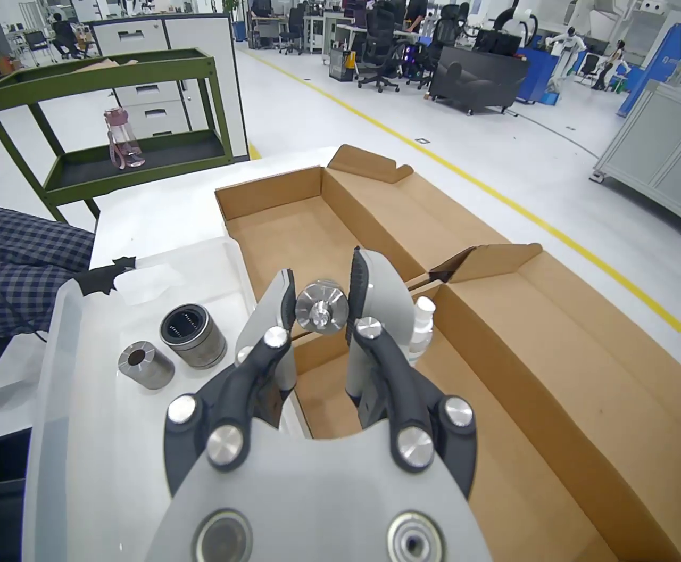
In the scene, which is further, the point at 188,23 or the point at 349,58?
the point at 349,58

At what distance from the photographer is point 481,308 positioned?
0.973ft

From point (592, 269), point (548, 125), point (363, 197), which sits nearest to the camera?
point (363, 197)

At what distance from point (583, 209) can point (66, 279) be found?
281.4 cm

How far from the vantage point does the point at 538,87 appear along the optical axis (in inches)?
139.65

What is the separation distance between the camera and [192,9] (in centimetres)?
440.7

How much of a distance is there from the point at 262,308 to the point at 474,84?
156.31 inches

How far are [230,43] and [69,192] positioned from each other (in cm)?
135.1

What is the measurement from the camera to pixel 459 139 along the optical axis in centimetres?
250.8

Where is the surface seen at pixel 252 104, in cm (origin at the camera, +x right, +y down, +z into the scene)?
(-88.6, -196.0, 286.4)

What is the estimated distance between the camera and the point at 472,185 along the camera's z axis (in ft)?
6.074

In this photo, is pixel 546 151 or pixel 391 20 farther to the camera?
pixel 391 20

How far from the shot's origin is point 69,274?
0.508 m

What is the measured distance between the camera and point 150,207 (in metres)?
0.528

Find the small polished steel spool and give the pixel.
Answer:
[321,314]

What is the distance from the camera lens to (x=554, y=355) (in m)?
0.276

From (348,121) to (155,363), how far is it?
2.930m

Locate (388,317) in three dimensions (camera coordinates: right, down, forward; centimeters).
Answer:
(2.3, 1.8, 10.0)
